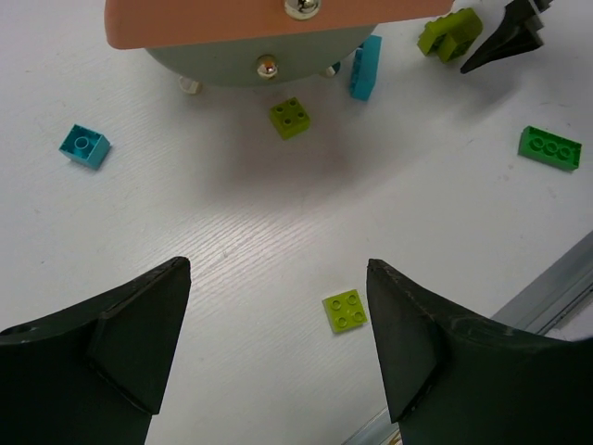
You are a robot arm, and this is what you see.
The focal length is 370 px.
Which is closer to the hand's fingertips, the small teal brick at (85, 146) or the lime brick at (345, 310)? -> the lime brick
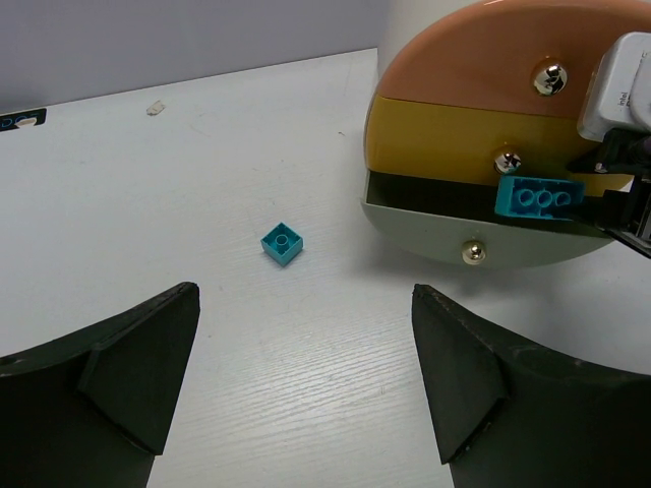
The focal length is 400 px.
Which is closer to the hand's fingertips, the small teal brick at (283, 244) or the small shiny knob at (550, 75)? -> the small shiny knob
